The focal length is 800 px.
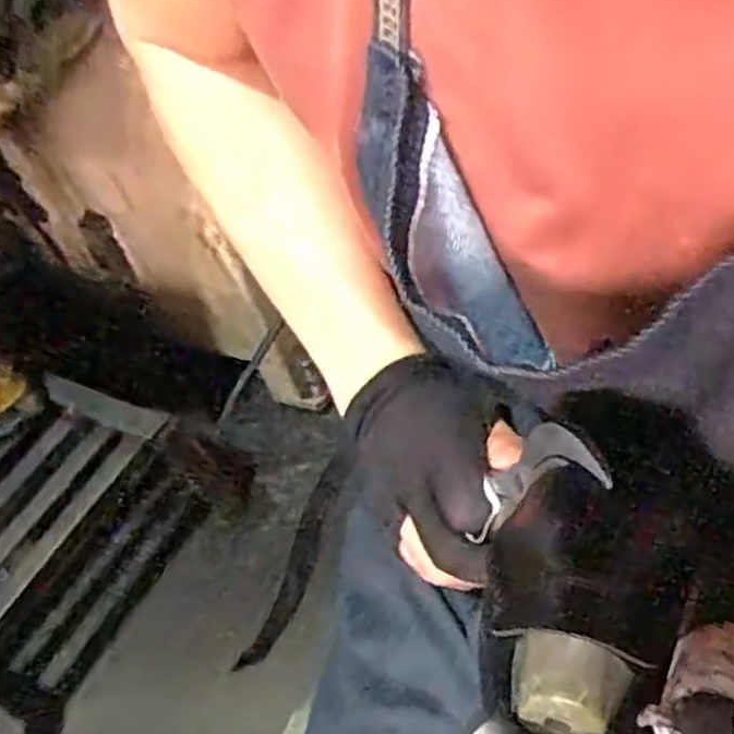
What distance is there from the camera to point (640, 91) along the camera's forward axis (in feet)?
0.735

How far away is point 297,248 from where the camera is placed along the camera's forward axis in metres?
0.448

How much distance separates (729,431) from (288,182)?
0.870 ft

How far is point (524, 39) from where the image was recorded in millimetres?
233

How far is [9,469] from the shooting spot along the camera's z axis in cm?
113.2

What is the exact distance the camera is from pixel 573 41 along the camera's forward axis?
0.742ft

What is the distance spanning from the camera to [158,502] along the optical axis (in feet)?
4.262

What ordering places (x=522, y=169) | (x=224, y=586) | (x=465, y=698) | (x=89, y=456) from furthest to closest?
(x=224, y=586) → (x=89, y=456) → (x=465, y=698) → (x=522, y=169)

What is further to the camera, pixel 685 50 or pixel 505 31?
pixel 505 31

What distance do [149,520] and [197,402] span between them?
195 mm

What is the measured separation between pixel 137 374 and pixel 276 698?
21.06 inches

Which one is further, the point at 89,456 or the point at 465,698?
the point at 89,456

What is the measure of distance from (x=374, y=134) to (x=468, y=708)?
0.250 m

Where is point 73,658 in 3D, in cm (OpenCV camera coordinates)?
(-40.7, 42.1, 116.3)

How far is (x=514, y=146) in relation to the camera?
257 mm

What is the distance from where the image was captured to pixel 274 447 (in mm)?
1333

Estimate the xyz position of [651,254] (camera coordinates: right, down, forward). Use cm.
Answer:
(9.3, -3.5, 25.7)

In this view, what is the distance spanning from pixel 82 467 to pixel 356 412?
0.781 meters

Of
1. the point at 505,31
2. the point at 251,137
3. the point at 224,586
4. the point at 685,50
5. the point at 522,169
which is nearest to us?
the point at 685,50

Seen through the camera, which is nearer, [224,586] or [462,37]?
[462,37]

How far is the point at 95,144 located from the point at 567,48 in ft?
3.237

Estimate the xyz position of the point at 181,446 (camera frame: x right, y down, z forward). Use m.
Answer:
(-0.273, 0.135, 1.295)

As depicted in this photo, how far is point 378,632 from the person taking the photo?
1.344 ft
